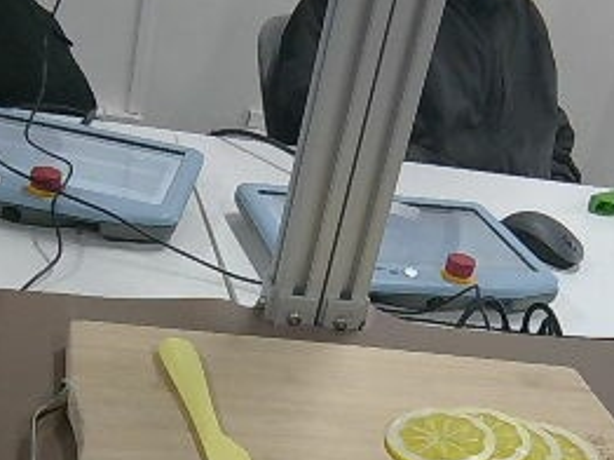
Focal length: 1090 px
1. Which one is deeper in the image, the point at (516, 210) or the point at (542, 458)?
point at (516, 210)
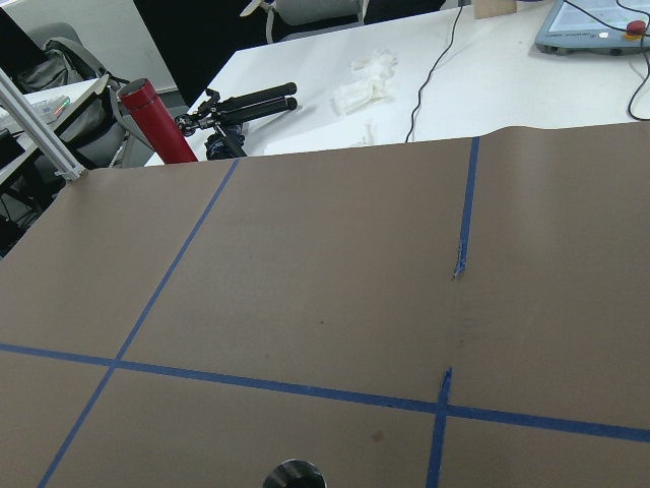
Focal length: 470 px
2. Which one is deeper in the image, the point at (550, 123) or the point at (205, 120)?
point at (205, 120)
